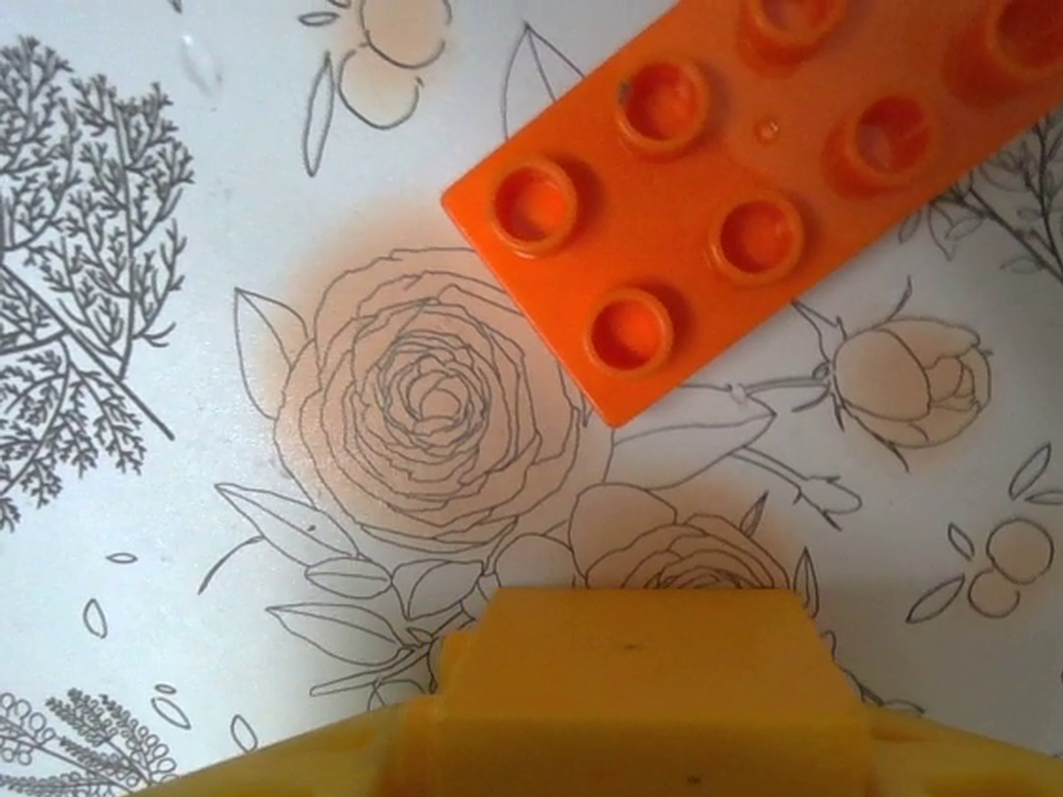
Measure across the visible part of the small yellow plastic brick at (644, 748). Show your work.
True span: about 4.8 cm
Edge pixels: (408, 748), (869, 748)
Span in the image = 869 - 408 = 461 px
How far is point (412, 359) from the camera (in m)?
0.09
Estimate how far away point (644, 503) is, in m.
0.09
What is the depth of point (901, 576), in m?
0.09
